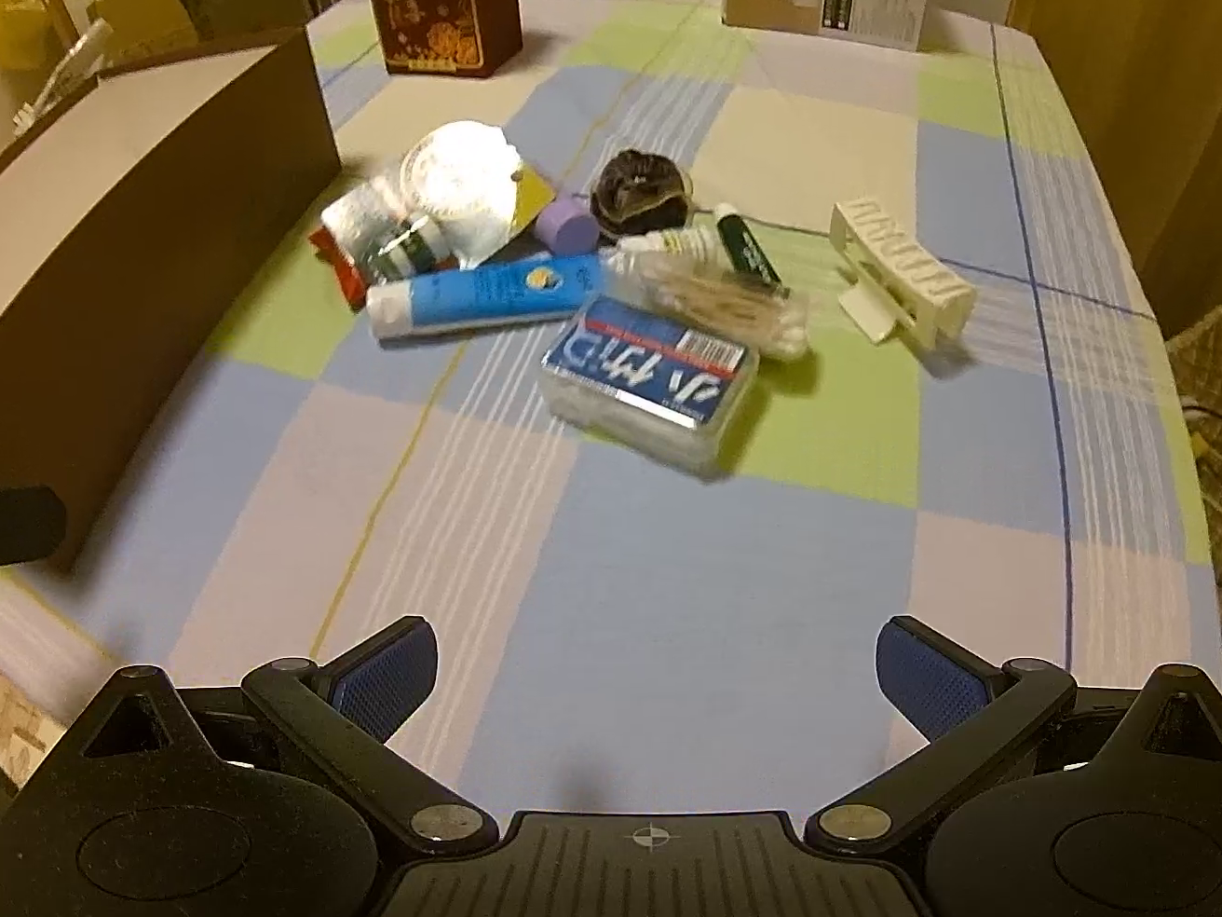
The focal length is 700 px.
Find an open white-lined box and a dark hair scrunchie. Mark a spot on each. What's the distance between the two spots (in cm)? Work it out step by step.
Open white-lined box: pixel (94, 258), depth ≈ 25.4 cm
Dark hair scrunchie: pixel (639, 193), depth ≈ 35.8 cm
Difference across the image ≈ 27.3 cm
Depth difference = 35.8 - 25.4 = 10.4 cm
Distance = √(difference across the image² + depth difference²) = √(27.3² + 10.4²) = 29.2 cm
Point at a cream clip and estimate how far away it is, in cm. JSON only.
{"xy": [904, 277], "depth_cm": 30.7}
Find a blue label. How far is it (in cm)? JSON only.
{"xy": [648, 384], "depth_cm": 28.9}
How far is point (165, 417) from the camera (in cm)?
32.4
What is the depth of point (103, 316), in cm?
27.0
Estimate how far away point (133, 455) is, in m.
0.311
